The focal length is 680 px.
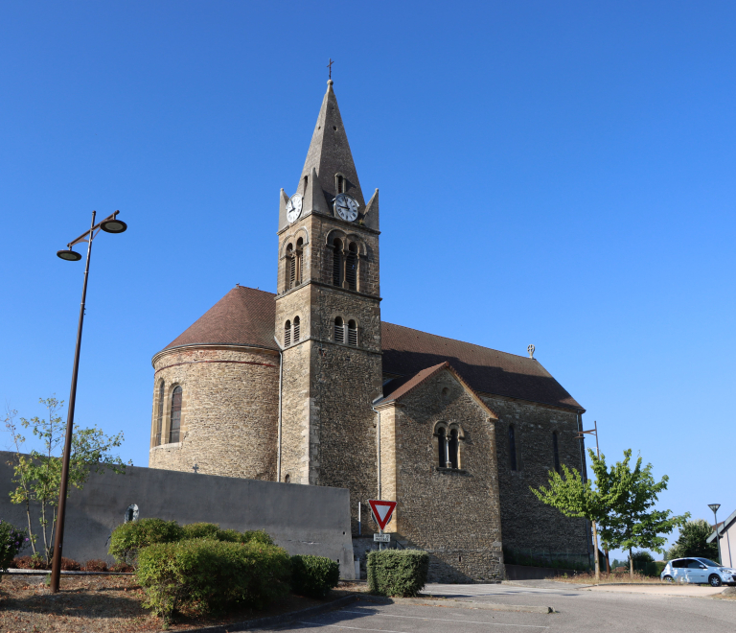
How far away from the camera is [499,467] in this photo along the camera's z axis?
119 ft

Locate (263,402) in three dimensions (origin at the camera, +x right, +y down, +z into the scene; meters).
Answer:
(-4.67, 3.82, 30.42)

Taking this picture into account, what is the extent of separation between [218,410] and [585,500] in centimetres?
1676

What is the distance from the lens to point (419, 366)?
36312 millimetres

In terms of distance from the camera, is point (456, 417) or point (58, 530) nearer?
point (58, 530)

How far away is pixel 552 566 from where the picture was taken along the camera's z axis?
34.6 metres

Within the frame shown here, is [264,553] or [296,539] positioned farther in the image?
[296,539]

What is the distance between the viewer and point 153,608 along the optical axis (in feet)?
41.3

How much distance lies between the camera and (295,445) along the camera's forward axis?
28922mm

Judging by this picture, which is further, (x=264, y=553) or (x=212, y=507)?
(x=212, y=507)

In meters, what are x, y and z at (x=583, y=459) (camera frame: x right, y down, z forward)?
(12.99, 8.65, 41.25)

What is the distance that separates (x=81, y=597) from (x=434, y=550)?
18.1 m

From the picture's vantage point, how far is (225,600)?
1287cm

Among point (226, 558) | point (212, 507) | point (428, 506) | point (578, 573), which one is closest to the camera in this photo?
point (226, 558)

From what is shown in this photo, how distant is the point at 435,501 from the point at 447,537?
5.16ft

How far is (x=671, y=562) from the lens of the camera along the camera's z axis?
1185 inches

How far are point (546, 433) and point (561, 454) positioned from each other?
1531 millimetres

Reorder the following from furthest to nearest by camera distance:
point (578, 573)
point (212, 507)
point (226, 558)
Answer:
point (578, 573)
point (212, 507)
point (226, 558)

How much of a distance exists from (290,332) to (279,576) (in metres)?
18.1

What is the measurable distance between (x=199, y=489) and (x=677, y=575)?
2087 cm

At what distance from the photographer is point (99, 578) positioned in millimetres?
14984

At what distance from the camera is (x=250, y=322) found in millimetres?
32375

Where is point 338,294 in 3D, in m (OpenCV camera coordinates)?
(-1.35, -0.99, 31.50)
